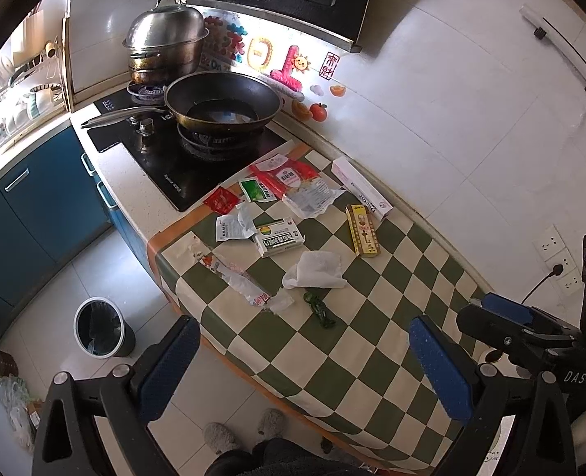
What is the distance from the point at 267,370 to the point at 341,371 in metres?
0.14

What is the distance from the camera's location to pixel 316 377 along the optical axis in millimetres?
403

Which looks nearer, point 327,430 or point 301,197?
point 327,430

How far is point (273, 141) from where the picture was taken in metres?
0.72

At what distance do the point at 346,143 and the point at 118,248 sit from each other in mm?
1258

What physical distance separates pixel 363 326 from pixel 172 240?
1.410 feet

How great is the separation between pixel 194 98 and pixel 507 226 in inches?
37.21

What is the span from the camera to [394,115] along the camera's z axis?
0.55 metres

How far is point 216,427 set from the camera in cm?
84.0

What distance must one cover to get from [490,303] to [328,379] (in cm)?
32.2

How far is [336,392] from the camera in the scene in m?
0.39

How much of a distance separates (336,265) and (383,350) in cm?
21.5

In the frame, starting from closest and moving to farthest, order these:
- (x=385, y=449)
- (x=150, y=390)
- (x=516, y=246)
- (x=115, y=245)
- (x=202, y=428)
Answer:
(x=150, y=390)
(x=385, y=449)
(x=516, y=246)
(x=202, y=428)
(x=115, y=245)

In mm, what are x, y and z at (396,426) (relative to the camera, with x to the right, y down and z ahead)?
(208, 385, 374)

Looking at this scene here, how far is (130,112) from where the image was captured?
1.383ft

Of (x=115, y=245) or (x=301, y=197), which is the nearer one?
(x=301, y=197)

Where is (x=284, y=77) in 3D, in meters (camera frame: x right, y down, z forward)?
(-0.032, -0.510, 0.678)

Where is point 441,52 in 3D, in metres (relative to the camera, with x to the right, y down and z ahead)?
(0.326, -0.423, 0.375)

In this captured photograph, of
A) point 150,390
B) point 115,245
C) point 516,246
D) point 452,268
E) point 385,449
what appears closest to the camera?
point 150,390

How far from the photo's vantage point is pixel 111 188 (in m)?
0.49

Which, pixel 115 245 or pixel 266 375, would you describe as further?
pixel 115 245

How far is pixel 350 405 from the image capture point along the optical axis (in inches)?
15.17

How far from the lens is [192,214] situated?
1.683ft
